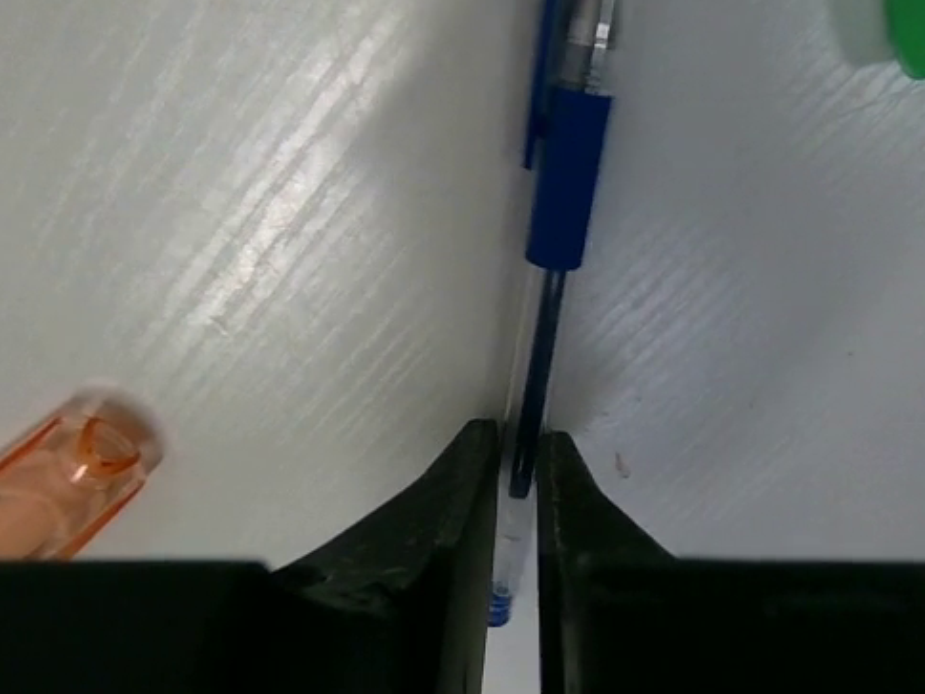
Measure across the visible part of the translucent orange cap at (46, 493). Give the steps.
Real size ≈ 2.3 cm
Edge pixels: (9, 446), (86, 543)
Size in the image = sqrt((86 - 9)^2 + (543 - 446)^2) = 124 px
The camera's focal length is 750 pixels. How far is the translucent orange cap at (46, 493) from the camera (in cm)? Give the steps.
Depth = focal length * real size / size in the image = 750 * 2.3 / 124 = 13.9 cm
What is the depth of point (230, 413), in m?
0.14
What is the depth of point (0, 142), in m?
0.12
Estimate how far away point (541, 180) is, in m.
0.12
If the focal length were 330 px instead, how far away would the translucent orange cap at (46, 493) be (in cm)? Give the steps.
Depth = focal length * real size / size in the image = 330 * 2.3 / 124 = 6.1 cm
